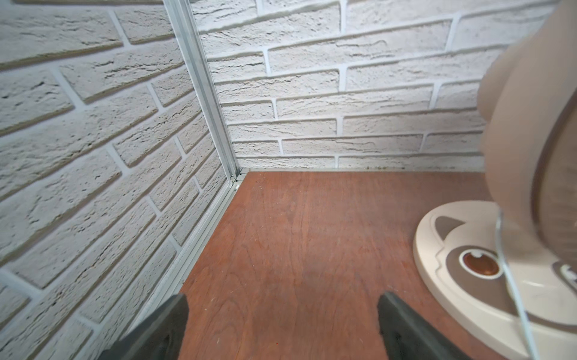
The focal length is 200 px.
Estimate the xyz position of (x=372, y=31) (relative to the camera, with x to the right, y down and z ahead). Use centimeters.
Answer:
(14.8, -24.3, 33.9)

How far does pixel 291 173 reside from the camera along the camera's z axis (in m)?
0.50

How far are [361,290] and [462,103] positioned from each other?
1.149 ft

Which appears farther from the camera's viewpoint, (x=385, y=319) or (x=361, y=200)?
(x=361, y=200)

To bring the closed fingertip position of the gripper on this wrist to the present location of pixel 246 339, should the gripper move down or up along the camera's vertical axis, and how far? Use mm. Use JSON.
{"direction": "down", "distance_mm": 128}

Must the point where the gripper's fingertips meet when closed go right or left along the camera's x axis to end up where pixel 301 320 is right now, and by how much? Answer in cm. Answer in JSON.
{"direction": "right", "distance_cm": 2.1}

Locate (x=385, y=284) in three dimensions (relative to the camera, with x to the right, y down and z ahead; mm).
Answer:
(137, 127, 274)

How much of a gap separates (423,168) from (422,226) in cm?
17.4

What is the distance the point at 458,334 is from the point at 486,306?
4.2 cm

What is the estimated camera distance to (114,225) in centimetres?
29.0

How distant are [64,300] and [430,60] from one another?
60.7cm

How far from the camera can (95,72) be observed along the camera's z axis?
0.26 metres

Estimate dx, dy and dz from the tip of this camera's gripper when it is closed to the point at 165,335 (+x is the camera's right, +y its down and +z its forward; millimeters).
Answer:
(-45, 3, -18)

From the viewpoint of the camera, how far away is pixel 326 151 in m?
0.48

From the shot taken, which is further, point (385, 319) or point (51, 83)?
point (51, 83)

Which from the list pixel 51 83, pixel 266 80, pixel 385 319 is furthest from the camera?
pixel 266 80

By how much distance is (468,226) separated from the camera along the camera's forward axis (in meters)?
0.29

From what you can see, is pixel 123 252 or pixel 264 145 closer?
pixel 123 252

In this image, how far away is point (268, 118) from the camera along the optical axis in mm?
481

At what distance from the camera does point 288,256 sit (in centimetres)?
32.9

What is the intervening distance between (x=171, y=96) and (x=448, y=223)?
51.7 centimetres

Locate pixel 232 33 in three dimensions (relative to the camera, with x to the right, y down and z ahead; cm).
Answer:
(-10.3, -28.2, 39.9)

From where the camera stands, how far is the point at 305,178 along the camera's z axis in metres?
0.48

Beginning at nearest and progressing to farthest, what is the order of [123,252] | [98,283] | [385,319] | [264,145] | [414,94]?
1. [385,319]
2. [98,283]
3. [123,252]
4. [414,94]
5. [264,145]

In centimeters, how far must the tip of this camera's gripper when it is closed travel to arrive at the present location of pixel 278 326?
19.8

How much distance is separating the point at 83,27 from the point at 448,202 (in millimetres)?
598

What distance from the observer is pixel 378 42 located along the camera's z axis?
34.5cm
